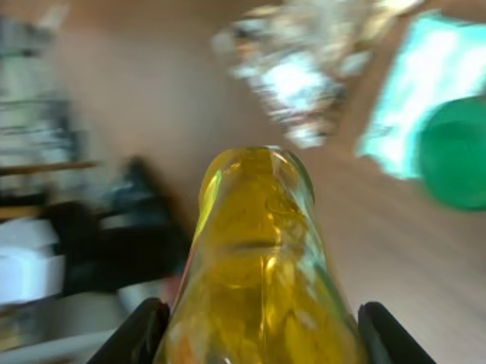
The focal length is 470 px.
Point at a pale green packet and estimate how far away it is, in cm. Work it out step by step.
Pixel: (457, 53)
Endpoints: (378, 161), (474, 23)
Size in pixels = sqrt((474 - 378)^2 + (161 - 23)^2) = 168 px
Real size ≈ 12.3 cm
Distance = focal length * real size / size in pixels = 470 * 12.3 / 168 = 34.4 cm
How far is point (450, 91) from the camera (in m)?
0.329
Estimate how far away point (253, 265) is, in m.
0.087
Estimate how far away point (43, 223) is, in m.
0.432
